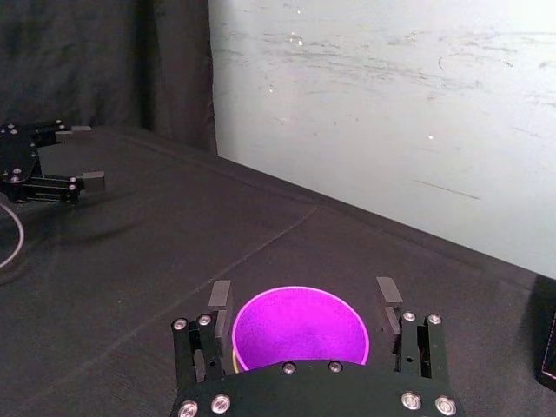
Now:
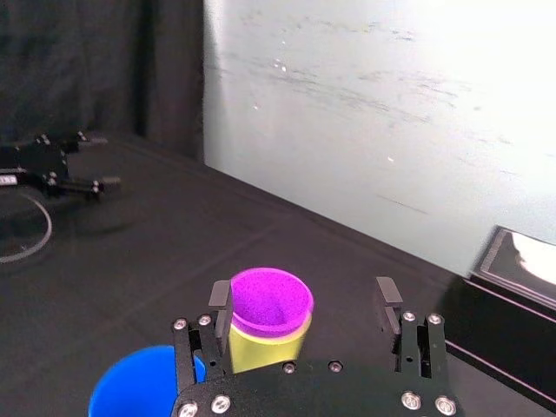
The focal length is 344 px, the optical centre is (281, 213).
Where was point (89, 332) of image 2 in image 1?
[59, 376]
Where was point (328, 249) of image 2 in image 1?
[368, 248]
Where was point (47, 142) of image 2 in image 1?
[13, 132]
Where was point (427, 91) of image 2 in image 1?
[476, 50]
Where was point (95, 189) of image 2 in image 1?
[71, 187]
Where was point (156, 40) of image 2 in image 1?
[157, 21]
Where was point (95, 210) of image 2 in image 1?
[87, 213]
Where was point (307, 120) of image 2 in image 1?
[329, 99]
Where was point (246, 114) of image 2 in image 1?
[260, 98]
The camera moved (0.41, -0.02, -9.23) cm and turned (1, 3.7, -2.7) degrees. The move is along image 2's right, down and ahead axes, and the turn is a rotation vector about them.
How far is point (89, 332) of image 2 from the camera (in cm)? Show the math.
In image 1: (59, 376)
Lens distortion: small
Without the rotation = (59, 376) rotated by (-1, -3.7, 2.7) degrees = (16, 379)
Parallax in x = 16 - 89 = -73 px
Pixels from centre = 16 - 281 = -265 px
Depth = (focal length * move right - pixels from centre * move ahead) / parallax = (344 * 0.41 - (-265) * (-9.23)) / (-73) = (141.04 - 2445.95) / (-73) = -2304.91 / (-73) = 31.6 cm
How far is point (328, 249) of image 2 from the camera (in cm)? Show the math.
In image 1: (368, 248)
Lens distortion: small
Without the rotation = (368, 248) rotated by (-1, -3.7, 2.7) degrees = (343, 257)
Parallax in x = 343 - 328 = 15 px
Pixels from centre = 343 - 281 = 62 px
Depth = (focal length * move right - pixels from centre * move ahead) / parallax = (344 * 0.41 - 62 * (-9.23)) / 15 = (141.04 - (-572.26)) / 15 = 713.3 / 15 = 47.6 cm
